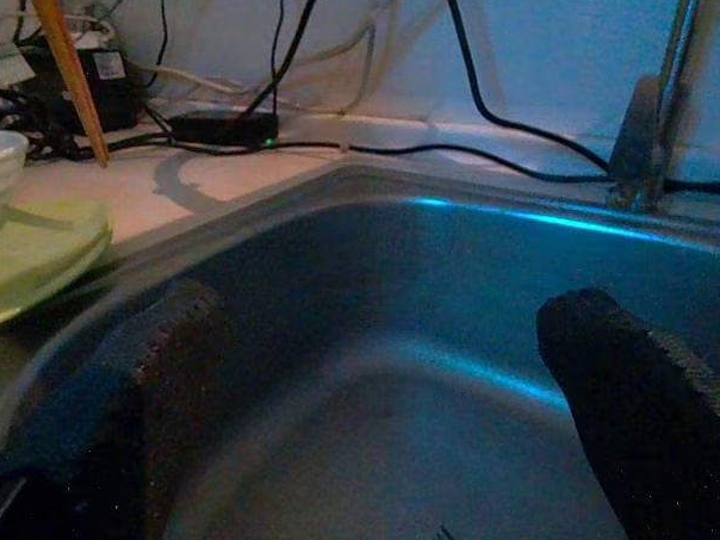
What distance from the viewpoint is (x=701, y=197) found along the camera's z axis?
0.363m

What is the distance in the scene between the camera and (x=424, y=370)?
0.435m

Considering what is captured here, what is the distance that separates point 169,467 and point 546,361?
75 millimetres

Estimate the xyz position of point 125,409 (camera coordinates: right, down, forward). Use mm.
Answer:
(-31, 18, 63)

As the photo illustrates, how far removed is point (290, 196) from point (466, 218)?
149 mm

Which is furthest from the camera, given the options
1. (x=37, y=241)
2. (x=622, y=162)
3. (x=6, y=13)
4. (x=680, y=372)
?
(x=6, y=13)

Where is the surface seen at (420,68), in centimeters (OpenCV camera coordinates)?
(5.8, -19.6, 46.2)

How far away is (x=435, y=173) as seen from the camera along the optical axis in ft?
1.461

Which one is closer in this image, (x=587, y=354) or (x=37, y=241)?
(x=587, y=354)

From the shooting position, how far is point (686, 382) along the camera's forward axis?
6.6cm

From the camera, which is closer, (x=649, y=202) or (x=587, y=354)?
(x=587, y=354)

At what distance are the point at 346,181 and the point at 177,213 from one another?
149 mm

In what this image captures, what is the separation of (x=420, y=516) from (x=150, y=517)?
0.984 ft

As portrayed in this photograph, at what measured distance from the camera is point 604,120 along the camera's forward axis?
1.279 ft

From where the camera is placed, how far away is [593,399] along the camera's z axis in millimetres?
85

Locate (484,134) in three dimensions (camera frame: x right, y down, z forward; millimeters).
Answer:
(117, -129, 451)

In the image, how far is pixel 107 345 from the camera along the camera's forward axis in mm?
73

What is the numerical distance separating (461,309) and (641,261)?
14.2cm

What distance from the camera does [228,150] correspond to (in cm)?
53.0

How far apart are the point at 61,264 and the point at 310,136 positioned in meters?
0.350

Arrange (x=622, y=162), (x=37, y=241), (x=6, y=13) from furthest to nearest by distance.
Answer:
(x=6, y=13), (x=622, y=162), (x=37, y=241)

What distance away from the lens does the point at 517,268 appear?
378 mm
